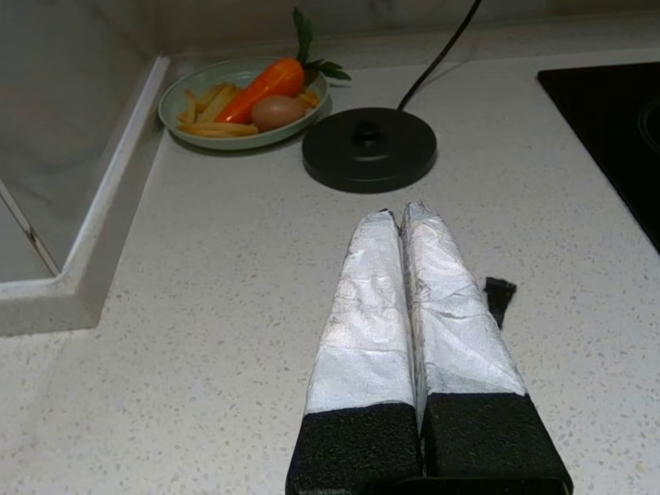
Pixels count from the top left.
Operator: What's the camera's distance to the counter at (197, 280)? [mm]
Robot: It's roughly 435mm from the lens.
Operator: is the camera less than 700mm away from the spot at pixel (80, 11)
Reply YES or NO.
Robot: YES
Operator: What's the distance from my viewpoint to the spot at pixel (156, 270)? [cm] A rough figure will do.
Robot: Roughly 45cm.
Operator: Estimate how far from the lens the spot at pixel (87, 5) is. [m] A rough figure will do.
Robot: Approximately 0.48m.
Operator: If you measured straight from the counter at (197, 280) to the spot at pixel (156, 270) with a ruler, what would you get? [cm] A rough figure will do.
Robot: About 4cm apart.
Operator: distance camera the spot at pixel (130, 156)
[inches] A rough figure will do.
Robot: 20in, roughly.
